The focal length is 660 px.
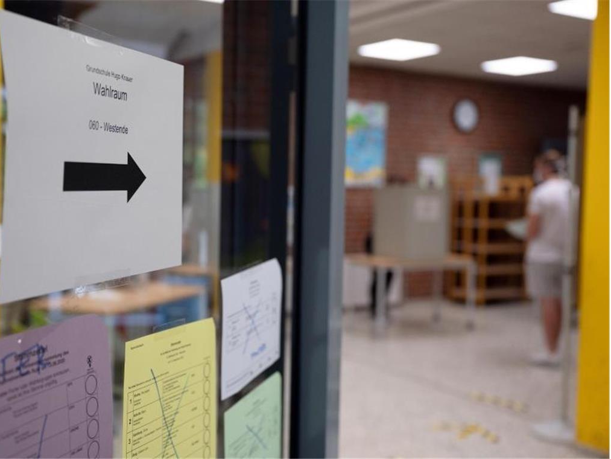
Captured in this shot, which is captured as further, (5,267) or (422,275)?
(422,275)

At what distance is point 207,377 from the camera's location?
3.30 feet

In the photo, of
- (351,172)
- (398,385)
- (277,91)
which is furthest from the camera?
(351,172)

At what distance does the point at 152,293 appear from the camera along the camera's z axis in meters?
3.83

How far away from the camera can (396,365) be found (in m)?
5.25

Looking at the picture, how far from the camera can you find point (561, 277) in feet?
16.8

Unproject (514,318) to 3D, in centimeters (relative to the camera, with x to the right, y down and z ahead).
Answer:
(236, 101, 745)

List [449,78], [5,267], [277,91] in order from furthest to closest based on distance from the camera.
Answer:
[449,78] → [277,91] → [5,267]

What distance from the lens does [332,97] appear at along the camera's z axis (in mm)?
1374

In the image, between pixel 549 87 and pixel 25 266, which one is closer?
pixel 25 266

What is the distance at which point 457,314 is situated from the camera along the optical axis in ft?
25.2

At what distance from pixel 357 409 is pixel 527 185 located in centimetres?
553

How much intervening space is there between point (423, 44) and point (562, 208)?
7.89ft

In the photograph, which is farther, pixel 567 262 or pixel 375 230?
pixel 375 230

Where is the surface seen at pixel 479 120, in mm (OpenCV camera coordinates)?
(2401, -1499, 9076)

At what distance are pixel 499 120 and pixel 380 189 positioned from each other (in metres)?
3.42

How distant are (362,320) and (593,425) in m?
3.88

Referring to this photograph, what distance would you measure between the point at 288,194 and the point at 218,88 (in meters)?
4.70

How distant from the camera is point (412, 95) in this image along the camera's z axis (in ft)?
28.1

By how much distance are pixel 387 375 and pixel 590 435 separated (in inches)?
71.1

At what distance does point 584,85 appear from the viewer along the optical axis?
4.56 m

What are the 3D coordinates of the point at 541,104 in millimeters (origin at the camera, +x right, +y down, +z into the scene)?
(3346, -1771, 9328)

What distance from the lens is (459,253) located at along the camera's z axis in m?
8.75
